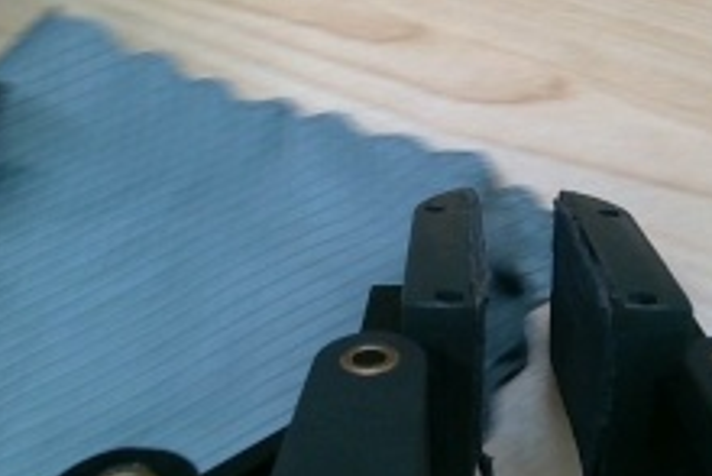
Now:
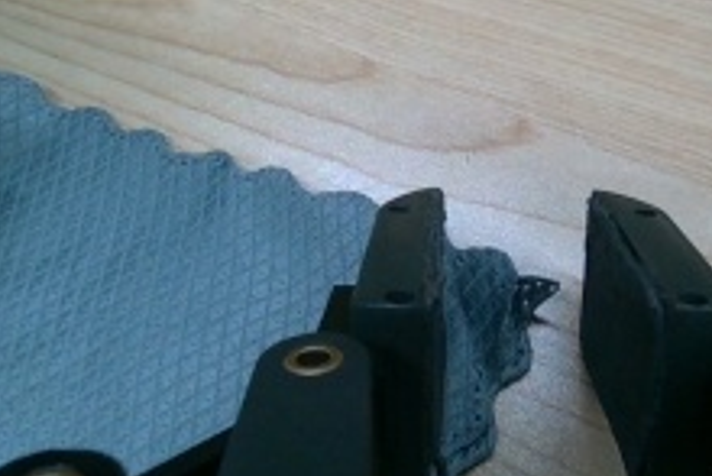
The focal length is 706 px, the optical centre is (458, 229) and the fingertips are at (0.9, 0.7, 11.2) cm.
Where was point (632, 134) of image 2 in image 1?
[662, 92]
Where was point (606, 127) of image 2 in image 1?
[638, 86]
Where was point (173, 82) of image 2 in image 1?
[234, 39]
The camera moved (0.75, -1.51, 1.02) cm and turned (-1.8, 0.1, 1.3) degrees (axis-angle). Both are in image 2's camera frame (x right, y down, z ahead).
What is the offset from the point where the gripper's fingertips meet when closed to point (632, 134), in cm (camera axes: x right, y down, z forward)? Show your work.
Match in image 1: (662, 92)
Lens distortion: small
Without the rotation = (662, 92) rotated by (1.8, -0.1, -1.3) degrees = (659, 64)
Disparity in y = 64 − 134 = -70 px
Pixels from centre = 64 − 229 = -165 px
Depth = (focal length × move down − pixels from centre × move ahead) / disparity = (706 × (-1.51) − (-165) × 1.02) / (-70) = (-1066.06 − (-168.3)) / (-70) = -897.76 / (-70) = 12.8 cm
Right of the camera = (x − centre x) × depth / focal length = (632 − 458) × 12.8 / 706 = 3.2 cm
Down from the camera = (y − centre y) × depth / focal length = (134 − 229) × 12.8 / 706 = -1.7 cm
From the fingertips = (right, down, depth) − fingertips = (3.2, -1.7, 12.8) − (0.9, 0.7, 11.2) = (2.3, -2.4, 1.6) cm
Between the fingers? no
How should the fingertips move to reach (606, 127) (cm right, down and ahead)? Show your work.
Match in image 1: (638, 86)
Lens distortion: small
Without the rotation = (638, 86) rotated by (1.8, -0.1, -1.3) degrees = (634, 59)
Disparity in y = 59 − 127 = -68 px
Pixels from centre = 59 − 229 = -170 px
Depth = (focal length × move down − pixels from centre × move ahead) / disparity = (706 × (-1.51) − (-170) × 1.02) / (-68) = (-1066.06 − (-173.4)) / (-68) = -892.66 / (-68) = 13.1 cm
Right of the camera = (x − centre x) × depth / focal length = (606 − 458) × 13.1 / 706 = 2.7 cm
Down from the camera = (y − centre y) × depth / focal length = (127 − 229) × 13.1 / 706 = -1.9 cm
From the fingertips = (right, down, depth) − fingertips = (2.7, -1.9, 13.1) − (0.9, 0.7, 11.2) = (1.8, -2.6, 1.9) cm
Between the fingers? no
